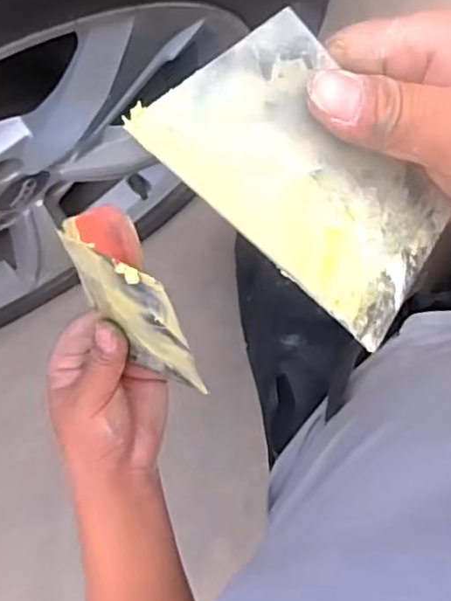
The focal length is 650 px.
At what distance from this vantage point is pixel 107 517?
0.48m

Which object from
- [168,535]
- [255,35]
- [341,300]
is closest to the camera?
[255,35]

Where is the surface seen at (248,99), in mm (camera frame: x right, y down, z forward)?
(8, -70, 221)

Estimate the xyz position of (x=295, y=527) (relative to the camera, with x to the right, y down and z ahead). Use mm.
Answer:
(36, 116, 341)

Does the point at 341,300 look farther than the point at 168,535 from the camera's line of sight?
No

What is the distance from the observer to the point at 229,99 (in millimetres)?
218

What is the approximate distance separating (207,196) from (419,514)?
185mm

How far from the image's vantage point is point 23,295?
85.9 cm

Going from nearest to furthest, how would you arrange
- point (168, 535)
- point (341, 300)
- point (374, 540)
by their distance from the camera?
1. point (341, 300)
2. point (374, 540)
3. point (168, 535)

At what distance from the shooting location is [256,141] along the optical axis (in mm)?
223

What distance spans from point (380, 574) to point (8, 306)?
67.3cm

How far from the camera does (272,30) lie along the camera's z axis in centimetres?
22.3

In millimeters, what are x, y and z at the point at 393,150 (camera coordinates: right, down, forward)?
(61, -55, 233)

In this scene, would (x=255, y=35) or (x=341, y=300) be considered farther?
(x=341, y=300)

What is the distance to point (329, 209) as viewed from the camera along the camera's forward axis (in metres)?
0.24

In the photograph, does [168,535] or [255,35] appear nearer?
[255,35]

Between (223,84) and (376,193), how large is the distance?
0.08m

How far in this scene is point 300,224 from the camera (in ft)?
0.77

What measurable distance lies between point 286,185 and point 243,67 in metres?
0.04

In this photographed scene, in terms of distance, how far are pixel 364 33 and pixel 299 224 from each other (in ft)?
0.24

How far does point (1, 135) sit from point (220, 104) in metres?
0.39

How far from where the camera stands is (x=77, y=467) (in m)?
0.47

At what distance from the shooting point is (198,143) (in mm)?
215
